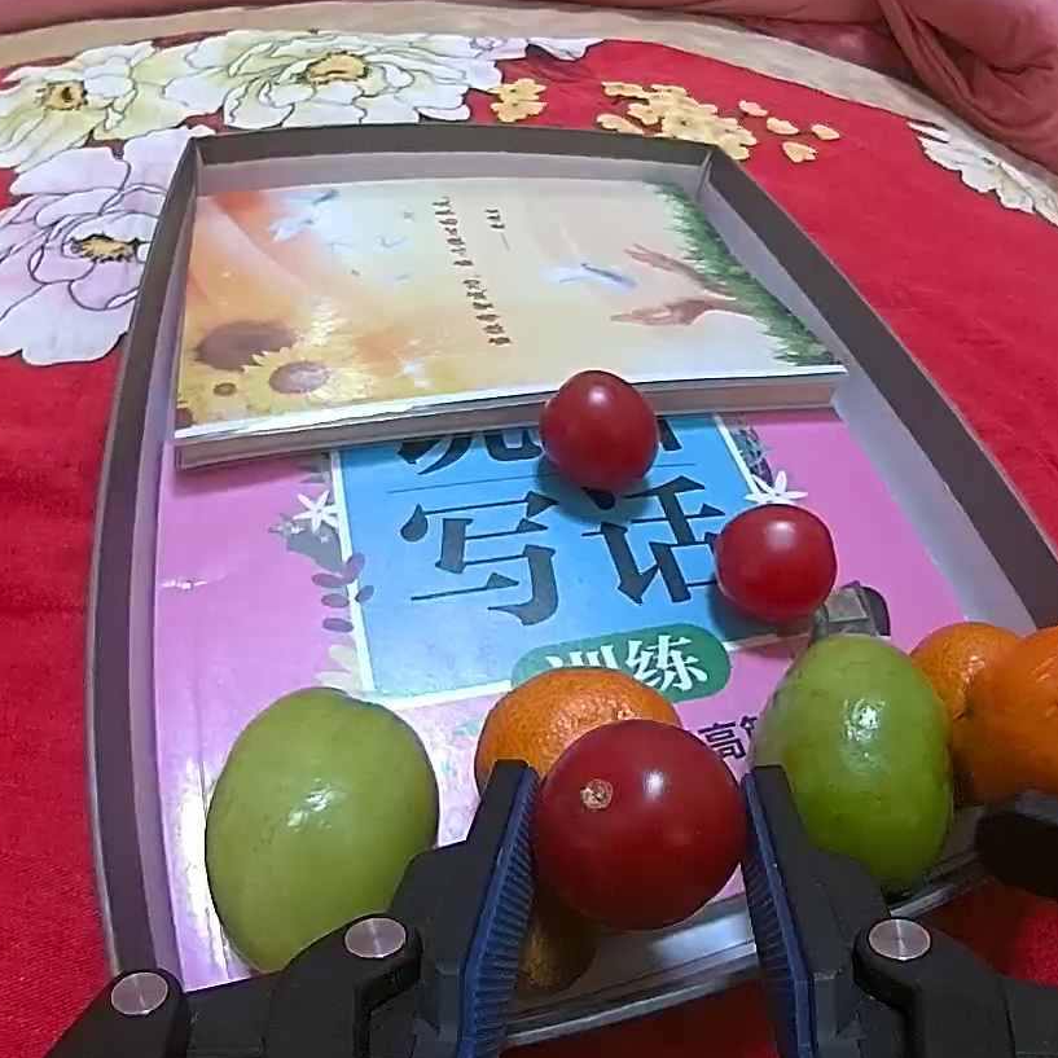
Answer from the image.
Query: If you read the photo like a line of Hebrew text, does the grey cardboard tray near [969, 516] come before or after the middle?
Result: before
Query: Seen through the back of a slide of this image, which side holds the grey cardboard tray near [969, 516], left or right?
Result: left
